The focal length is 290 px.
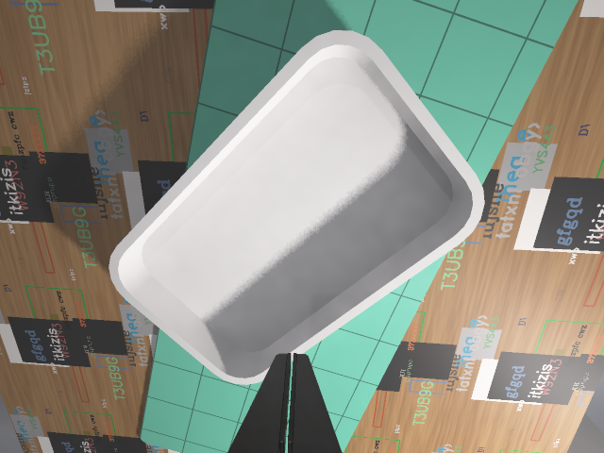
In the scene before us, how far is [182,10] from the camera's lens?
19.6cm

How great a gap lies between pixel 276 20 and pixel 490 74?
14.5 centimetres

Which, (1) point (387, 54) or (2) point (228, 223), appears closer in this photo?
(1) point (387, 54)

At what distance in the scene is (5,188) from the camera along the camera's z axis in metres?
0.245

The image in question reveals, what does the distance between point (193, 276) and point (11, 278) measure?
179mm

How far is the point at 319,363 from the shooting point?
27.8 centimetres

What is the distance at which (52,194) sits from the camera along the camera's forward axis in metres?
0.244

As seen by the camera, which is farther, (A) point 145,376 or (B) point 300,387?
(A) point 145,376

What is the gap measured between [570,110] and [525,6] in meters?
0.075

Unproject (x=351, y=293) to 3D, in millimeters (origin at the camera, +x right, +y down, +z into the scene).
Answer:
(40, 54, 236)

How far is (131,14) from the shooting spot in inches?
7.81

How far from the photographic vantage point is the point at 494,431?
0.294 m

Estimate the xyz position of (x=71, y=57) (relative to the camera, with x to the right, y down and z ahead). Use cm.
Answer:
(-16.5, -12.1, 20.9)

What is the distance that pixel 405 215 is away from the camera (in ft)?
0.734

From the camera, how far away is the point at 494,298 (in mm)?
247

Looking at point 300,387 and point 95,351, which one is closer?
point 300,387

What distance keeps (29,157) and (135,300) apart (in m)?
0.144
